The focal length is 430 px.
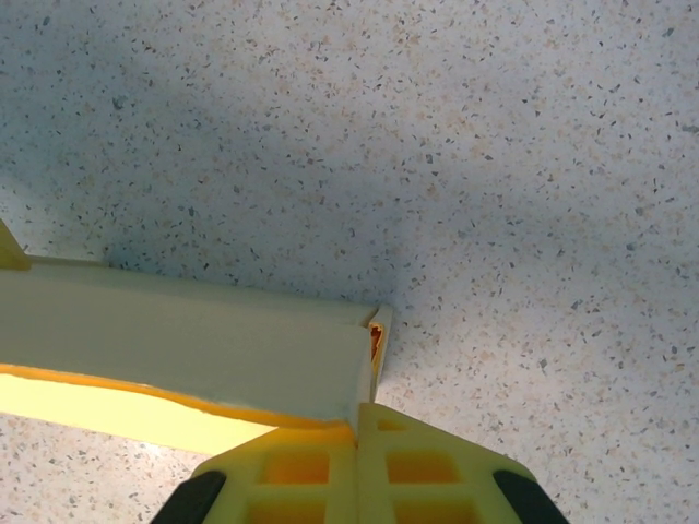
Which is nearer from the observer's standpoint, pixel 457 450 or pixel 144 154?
pixel 457 450

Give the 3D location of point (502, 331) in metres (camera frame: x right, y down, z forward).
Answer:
(0.072, 0.031, 0.204)

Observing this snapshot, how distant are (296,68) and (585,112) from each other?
14.3 centimetres

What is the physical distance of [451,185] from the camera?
0.21m

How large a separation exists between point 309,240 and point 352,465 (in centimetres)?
15.7

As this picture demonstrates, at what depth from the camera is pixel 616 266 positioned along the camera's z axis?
199 millimetres

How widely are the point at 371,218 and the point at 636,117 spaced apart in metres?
0.13

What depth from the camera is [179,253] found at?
8.72 inches

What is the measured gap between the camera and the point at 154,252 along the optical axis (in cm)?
22.3

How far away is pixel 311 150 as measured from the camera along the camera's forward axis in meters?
0.22

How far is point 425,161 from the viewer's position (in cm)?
20.9

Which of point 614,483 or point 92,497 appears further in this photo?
point 92,497

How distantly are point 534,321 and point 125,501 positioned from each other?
0.23 metres

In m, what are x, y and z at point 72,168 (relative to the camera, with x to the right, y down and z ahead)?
(-0.151, -0.053, 0.229)

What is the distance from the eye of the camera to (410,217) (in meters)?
0.21

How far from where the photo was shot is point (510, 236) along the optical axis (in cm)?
20.4

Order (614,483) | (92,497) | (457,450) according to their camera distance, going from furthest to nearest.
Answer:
(92,497) → (614,483) → (457,450)
